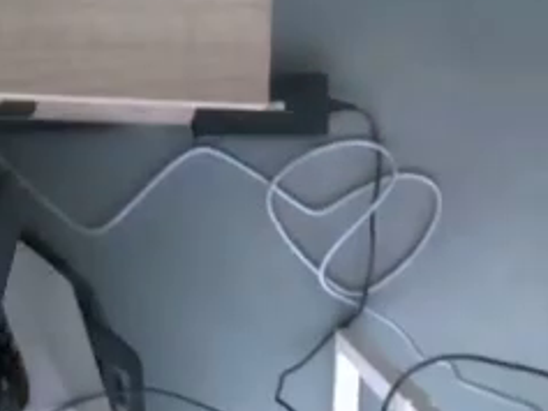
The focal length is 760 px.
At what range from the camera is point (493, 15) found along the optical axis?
120.6 cm

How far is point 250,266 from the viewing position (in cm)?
119.2

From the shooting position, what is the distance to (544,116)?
1.231m

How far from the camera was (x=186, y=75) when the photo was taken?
415 mm

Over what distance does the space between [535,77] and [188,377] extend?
2.413ft

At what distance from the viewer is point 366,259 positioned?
1208 millimetres

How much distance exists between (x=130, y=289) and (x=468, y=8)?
689 mm

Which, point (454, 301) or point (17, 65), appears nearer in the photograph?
point (17, 65)

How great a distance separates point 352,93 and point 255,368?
46.4 centimetres

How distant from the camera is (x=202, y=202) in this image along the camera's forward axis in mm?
1166

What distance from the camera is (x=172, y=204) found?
3.804 feet

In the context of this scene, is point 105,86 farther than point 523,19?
No

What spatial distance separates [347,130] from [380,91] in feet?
0.262

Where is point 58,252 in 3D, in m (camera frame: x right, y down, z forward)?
(-0.328, 0.073, 1.139)

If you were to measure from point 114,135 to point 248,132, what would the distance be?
20.5 cm

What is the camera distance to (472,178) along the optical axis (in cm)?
122.2

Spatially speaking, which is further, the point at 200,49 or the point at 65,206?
the point at 65,206

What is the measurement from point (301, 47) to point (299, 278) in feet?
1.186

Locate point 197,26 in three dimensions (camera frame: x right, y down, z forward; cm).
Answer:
(-4.2, -9.8, 41.5)

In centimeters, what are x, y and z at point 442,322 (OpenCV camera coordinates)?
(27.7, 19.3, 123.8)

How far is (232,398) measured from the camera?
1206 millimetres
